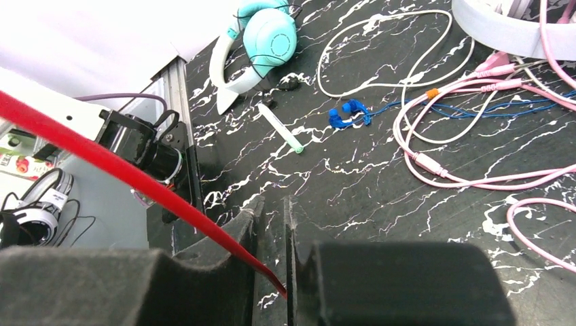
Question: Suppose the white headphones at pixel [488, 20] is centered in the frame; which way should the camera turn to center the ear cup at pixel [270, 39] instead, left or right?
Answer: left

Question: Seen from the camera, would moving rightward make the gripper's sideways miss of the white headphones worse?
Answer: no

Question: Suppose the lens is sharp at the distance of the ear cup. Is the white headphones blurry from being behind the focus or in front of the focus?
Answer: in front of the focus

